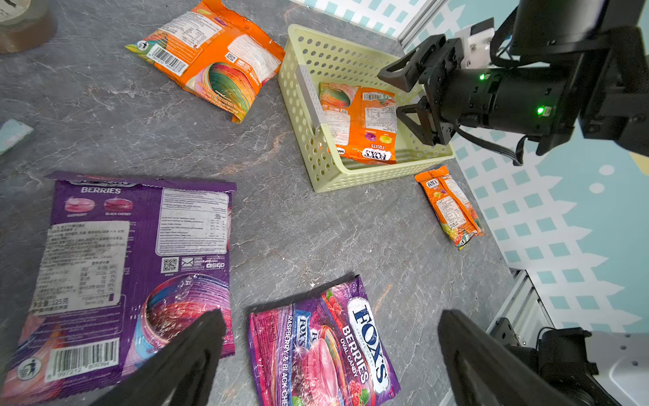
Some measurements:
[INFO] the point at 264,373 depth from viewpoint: 8 inches
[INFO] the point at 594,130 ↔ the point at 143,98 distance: 16 inches
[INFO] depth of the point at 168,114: 10 inches
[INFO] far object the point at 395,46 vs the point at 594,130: The point at 395,46
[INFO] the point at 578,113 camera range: 7 inches
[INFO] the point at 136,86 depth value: 10 inches
